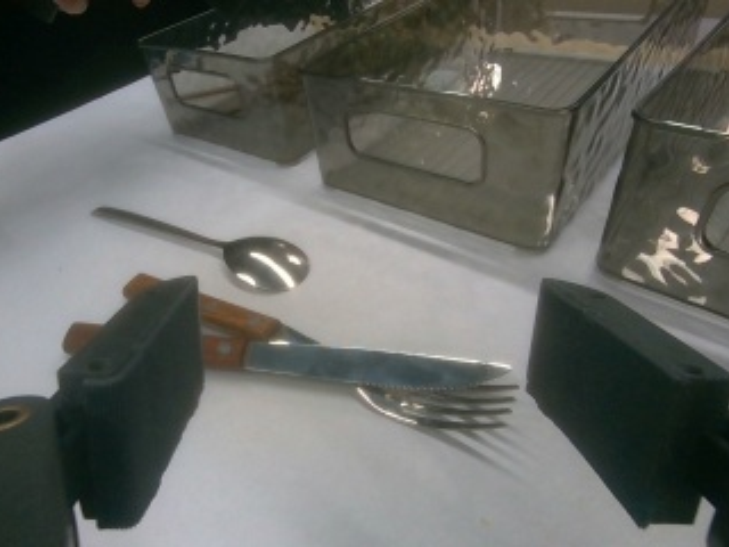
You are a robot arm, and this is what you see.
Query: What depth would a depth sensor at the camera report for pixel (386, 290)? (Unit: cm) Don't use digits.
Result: Twenty-five centimetres
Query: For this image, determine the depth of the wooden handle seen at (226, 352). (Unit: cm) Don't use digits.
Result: Twenty-one centimetres
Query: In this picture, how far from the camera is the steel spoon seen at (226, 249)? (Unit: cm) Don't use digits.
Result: Twenty-eight centimetres
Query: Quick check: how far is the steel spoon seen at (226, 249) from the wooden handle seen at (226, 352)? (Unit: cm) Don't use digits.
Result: Nine centimetres
